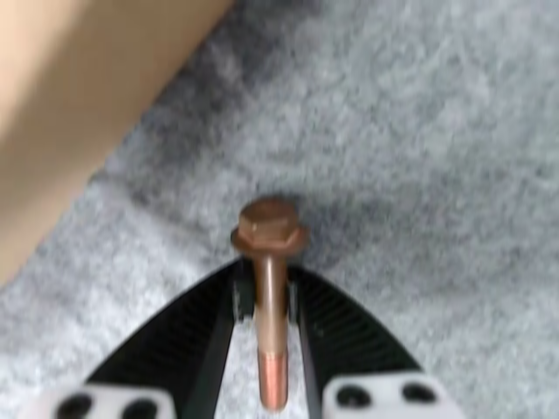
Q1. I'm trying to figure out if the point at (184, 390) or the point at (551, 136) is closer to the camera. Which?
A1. the point at (184, 390)

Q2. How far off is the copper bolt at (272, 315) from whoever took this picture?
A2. 11.8 centimetres

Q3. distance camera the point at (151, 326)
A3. 9.7 centimetres

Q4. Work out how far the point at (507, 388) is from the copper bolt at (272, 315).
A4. 8.1 centimetres

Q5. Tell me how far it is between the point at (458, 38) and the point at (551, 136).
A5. 3.5 centimetres

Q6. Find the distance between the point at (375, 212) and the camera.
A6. 10.9 centimetres

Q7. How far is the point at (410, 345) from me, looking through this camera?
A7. 12.5 centimetres

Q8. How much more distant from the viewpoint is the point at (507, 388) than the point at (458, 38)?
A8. 3.8 centimetres

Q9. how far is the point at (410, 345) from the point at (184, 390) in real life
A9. 7.7 centimetres

